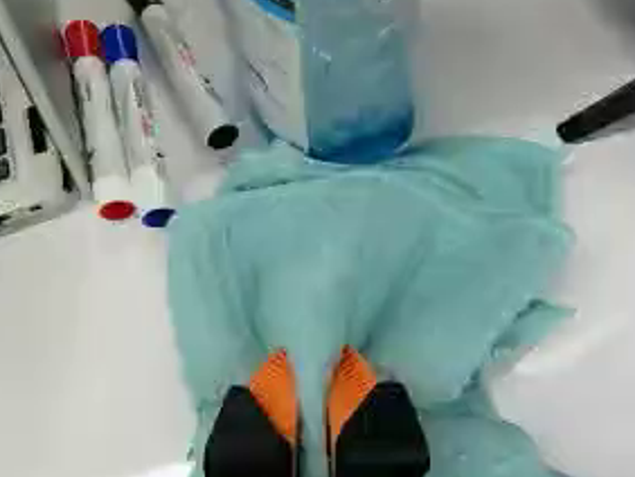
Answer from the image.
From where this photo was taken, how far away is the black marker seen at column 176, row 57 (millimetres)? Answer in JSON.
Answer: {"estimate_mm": 272}
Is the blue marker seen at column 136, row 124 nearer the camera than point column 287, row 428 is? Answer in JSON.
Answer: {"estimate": false}
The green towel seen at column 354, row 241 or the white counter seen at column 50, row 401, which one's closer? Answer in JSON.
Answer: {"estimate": "green towel"}
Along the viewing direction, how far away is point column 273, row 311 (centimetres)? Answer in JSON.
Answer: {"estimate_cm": 17.1}
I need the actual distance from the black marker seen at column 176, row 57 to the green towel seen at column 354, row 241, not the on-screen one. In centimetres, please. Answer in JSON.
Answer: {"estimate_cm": 15.3}
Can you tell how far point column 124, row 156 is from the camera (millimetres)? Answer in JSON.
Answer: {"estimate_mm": 254}
